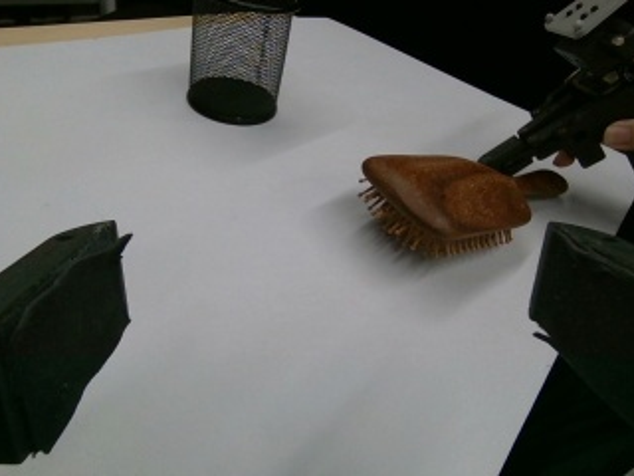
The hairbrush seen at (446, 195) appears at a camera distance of 11.0 inches.
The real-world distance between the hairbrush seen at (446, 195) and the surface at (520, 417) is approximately 5.3 inches.
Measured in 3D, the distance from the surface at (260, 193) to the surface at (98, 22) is 14.8 inches.
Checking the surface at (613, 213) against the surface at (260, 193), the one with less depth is the surface at (260, 193).
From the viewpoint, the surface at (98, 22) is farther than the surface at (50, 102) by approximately 7.0 inches.
